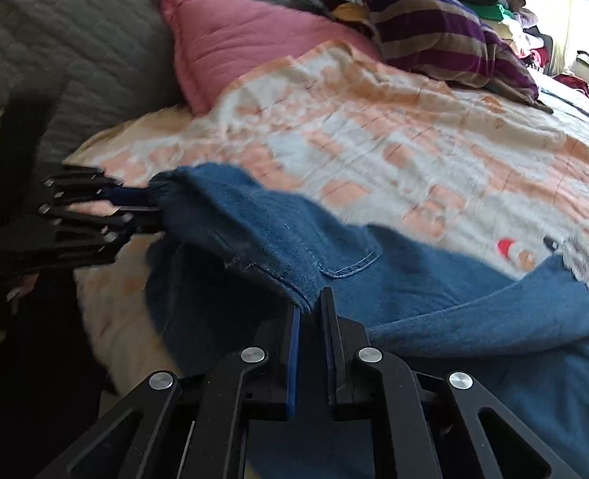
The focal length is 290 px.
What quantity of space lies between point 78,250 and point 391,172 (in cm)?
34.0

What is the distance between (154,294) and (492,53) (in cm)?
88.9

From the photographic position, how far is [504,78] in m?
0.56

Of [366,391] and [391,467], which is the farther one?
[366,391]

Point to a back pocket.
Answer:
[349,252]

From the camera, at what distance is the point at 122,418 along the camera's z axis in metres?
0.05

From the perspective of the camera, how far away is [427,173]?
0.35 m

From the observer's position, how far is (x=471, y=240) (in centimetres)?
26.4

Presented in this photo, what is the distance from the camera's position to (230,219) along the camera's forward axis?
15.1 centimetres

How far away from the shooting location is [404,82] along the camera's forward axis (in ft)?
1.69

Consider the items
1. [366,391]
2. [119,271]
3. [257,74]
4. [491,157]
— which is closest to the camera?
[366,391]

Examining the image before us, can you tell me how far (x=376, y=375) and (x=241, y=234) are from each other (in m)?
0.10

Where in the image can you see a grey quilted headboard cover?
(140, 10)

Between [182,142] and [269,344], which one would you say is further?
[182,142]

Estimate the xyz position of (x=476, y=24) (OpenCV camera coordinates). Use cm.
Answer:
(47.5, -56.5, 50.4)

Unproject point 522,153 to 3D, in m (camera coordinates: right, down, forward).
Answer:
(0.398, -0.147, 0.384)

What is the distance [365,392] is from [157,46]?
0.67 m

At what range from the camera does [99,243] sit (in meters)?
0.15

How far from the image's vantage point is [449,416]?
55mm
